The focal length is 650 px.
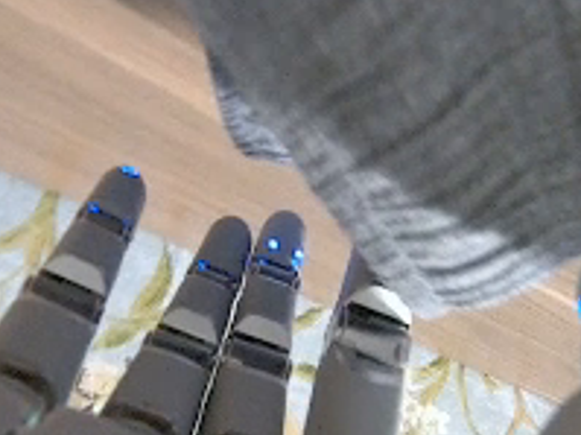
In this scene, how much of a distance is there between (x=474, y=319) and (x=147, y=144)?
24.5 cm

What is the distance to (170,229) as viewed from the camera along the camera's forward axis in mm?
420

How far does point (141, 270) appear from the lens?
1.403 feet

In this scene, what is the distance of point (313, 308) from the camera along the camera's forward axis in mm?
485

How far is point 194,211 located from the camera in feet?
1.264

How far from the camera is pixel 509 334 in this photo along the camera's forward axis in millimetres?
448

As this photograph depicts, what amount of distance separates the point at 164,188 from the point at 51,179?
0.078 meters

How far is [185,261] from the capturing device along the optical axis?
0.439 meters

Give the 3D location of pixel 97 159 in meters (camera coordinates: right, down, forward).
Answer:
(-0.103, -0.027, 0.351)

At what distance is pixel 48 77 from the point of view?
0.955 feet

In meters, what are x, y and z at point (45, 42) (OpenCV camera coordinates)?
(-0.097, -0.063, 0.268)

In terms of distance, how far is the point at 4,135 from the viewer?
13.98 inches

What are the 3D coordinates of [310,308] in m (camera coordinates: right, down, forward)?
(0.015, 0.065, 0.485)

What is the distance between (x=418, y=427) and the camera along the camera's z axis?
511mm
